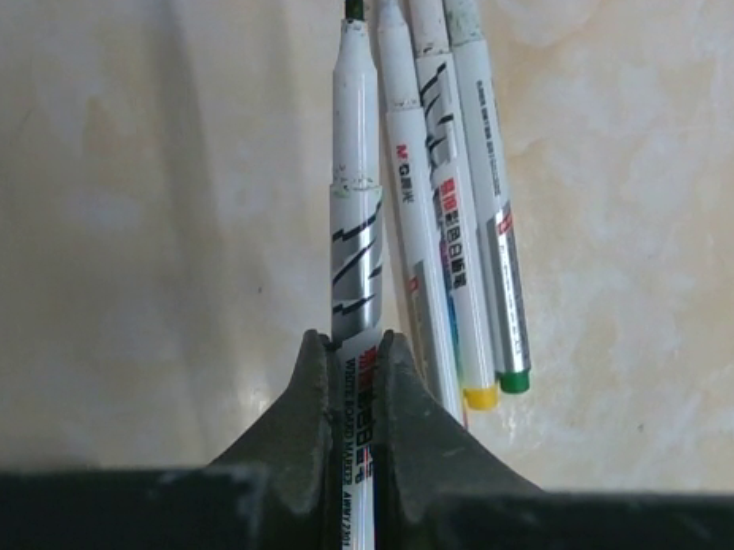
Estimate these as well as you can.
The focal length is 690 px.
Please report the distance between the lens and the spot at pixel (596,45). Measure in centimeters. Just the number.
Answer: 19
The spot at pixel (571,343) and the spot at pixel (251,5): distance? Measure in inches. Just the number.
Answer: 5
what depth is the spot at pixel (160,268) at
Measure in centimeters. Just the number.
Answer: 17
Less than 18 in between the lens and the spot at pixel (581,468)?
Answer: Yes
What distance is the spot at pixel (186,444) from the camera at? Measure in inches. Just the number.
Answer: 7
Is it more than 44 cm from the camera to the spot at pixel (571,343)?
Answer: No
